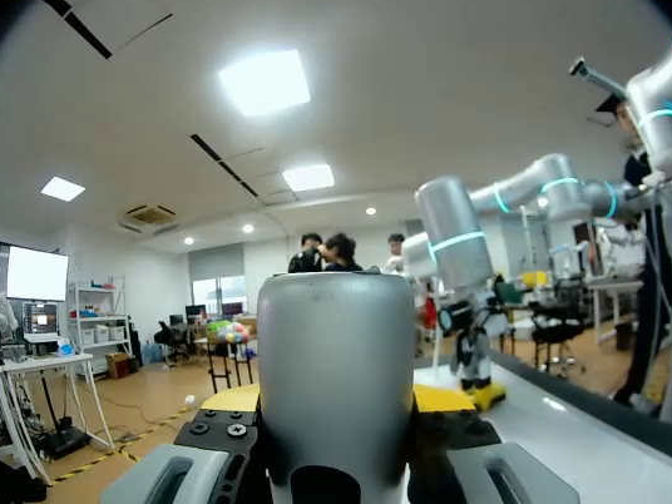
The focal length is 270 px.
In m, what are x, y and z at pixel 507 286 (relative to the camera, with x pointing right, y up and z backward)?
(1.700, -0.314, -2.235)

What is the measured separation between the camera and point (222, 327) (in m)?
2.158

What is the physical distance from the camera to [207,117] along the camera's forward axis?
193.9 centimetres

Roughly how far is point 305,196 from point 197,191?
1.654m

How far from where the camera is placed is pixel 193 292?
505.3 cm

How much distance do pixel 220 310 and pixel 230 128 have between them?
3.860 m

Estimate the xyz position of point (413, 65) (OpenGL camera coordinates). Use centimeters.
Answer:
(59.5, 150.2, -167.5)

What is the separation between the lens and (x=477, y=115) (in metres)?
2.267

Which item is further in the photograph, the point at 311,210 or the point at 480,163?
the point at 311,210

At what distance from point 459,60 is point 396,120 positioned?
973 millimetres

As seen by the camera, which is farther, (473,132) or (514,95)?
(473,132)

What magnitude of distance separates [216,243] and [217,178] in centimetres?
245.6

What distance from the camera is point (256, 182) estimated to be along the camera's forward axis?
3.377 m

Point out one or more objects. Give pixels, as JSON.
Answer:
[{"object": "probe", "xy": [336, 390]}]

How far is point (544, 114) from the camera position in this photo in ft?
6.504

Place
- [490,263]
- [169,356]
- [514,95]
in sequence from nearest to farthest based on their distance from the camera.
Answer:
[490,263]
[514,95]
[169,356]

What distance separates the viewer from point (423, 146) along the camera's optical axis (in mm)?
2912

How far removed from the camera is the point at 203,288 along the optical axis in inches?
199.07
